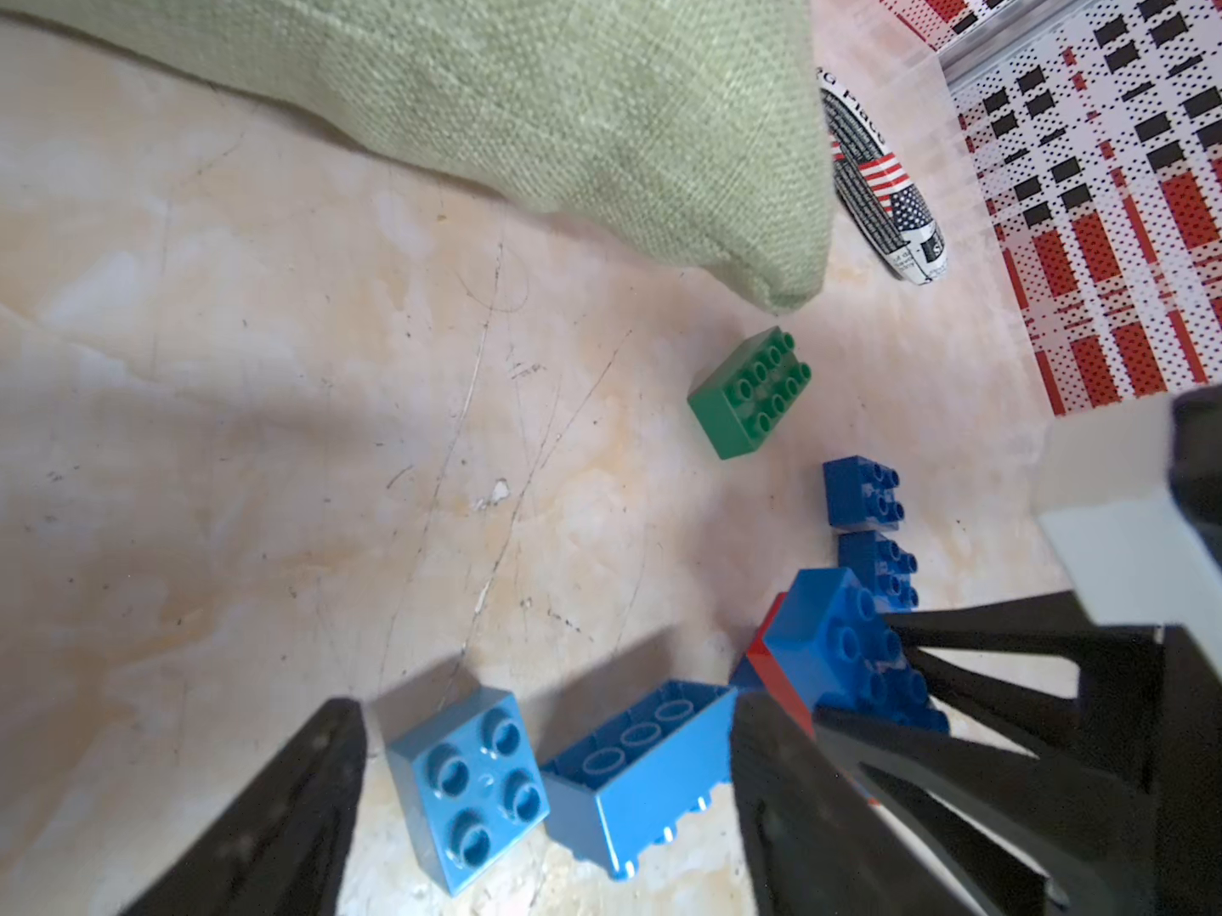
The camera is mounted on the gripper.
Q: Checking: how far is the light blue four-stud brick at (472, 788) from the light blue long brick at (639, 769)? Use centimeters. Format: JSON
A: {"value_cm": 4.9}
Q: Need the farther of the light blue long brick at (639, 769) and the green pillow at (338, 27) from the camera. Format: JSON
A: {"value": "light blue long brick"}
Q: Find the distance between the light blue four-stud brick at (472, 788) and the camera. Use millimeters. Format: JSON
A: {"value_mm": 141}
